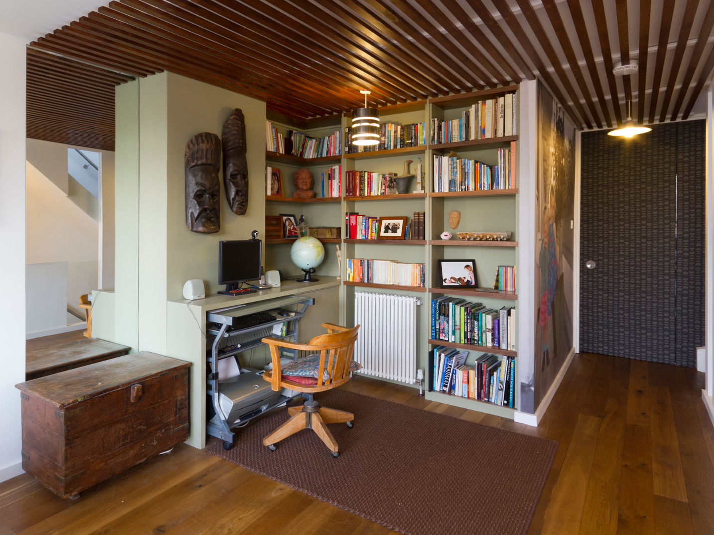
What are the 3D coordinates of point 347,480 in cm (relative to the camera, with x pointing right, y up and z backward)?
(-6, -126, -267)

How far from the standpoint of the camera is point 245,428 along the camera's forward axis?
3369 mm

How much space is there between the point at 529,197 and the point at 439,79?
1139 mm

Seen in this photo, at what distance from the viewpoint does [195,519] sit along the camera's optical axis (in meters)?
2.30

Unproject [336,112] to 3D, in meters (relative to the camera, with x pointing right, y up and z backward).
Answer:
(-0.20, 1.51, -4.39)

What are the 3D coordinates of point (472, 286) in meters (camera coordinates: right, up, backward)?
(1.02, -0.16, -3.99)

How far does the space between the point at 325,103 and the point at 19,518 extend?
3.58 metres

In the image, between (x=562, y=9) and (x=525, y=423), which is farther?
(x=525, y=423)

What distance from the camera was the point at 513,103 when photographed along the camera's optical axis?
354 cm

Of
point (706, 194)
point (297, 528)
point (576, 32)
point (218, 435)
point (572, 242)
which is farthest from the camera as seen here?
point (572, 242)

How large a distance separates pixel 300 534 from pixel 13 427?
1.90m

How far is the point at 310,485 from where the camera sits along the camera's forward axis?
2.62m

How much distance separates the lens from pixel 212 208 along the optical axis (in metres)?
3.34

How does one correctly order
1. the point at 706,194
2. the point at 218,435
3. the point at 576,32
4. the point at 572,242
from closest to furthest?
the point at 576,32, the point at 218,435, the point at 706,194, the point at 572,242

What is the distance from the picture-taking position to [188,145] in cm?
327

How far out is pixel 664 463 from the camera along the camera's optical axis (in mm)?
2885

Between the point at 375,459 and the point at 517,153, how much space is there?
8.21 ft

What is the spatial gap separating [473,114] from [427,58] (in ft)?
2.90

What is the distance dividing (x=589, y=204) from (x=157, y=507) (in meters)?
5.24

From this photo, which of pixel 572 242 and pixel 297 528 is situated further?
pixel 572 242

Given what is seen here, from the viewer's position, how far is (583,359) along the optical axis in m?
5.26

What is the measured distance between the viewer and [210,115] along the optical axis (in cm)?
346

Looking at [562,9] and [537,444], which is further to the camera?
[537,444]
